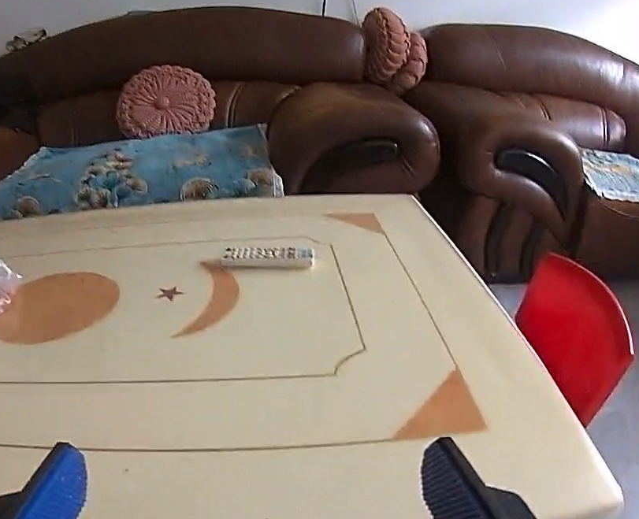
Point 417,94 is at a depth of 185cm.
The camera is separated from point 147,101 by 163cm.
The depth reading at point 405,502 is 36cm.
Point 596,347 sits 62cm from the camera.
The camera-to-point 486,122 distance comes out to 140cm.
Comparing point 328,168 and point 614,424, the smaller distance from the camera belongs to point 614,424.
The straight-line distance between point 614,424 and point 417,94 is 139cm.
